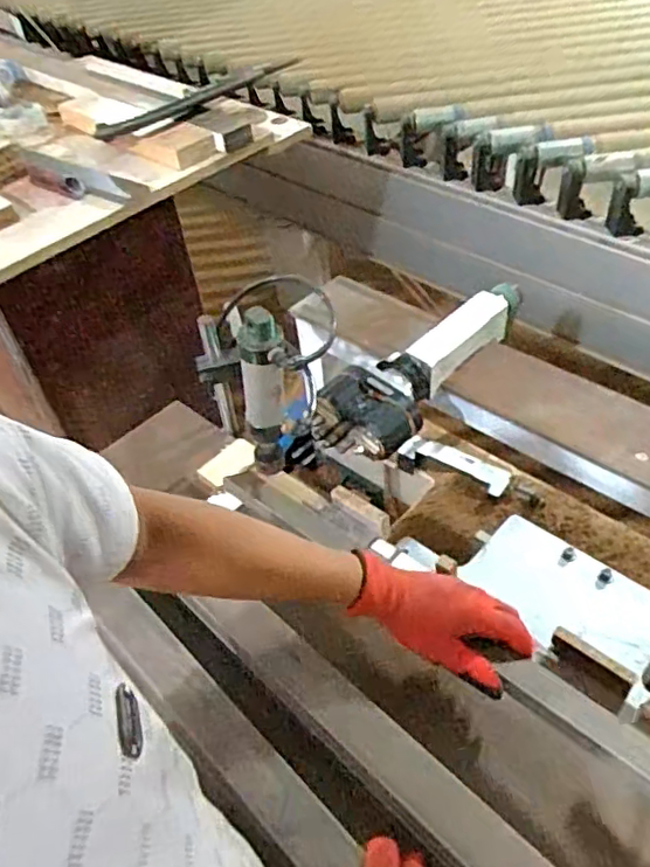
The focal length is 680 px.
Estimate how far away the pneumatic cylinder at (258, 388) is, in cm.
78.0
